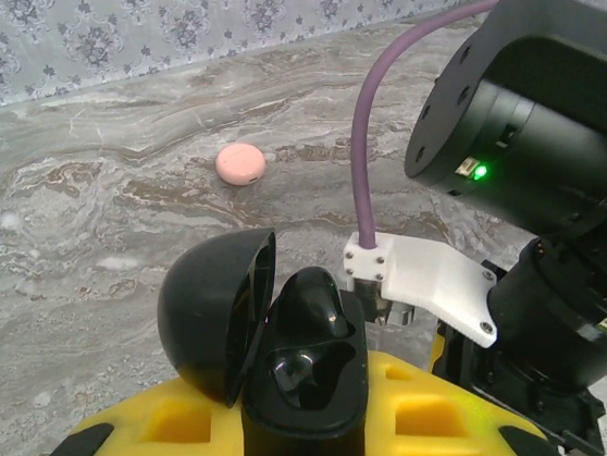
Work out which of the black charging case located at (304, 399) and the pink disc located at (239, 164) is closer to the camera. The black charging case.
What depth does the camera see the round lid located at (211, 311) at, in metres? 0.063 m.
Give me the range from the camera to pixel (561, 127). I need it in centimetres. 12.8 cm.
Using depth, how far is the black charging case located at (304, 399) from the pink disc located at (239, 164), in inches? 14.3 in.
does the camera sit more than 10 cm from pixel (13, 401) Yes.
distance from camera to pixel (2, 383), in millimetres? 289 mm.
